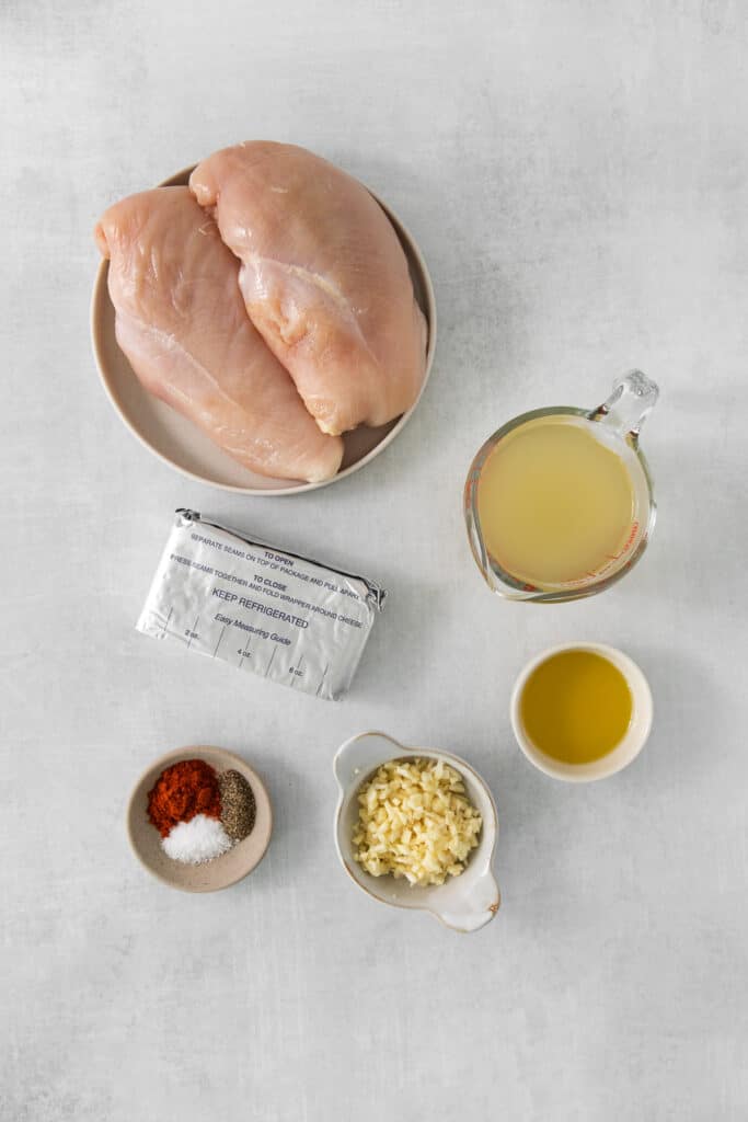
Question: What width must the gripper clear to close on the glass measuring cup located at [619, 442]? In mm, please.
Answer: Best guess: 91 millimetres.

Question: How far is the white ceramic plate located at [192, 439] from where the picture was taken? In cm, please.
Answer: That's 65.8 centimetres.

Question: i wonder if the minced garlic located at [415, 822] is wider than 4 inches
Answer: nope

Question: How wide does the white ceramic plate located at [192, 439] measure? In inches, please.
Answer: The white ceramic plate located at [192, 439]: about 6.6 inches.

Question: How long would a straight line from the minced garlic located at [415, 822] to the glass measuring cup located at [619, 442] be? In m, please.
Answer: 0.212 metres

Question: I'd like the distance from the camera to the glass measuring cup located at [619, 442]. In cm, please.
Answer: Close to 62.1 centimetres.

